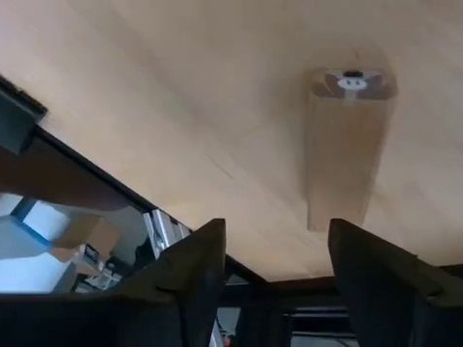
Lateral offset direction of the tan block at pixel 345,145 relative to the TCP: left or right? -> Right.
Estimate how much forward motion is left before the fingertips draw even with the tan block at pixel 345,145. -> About 9 millimetres.
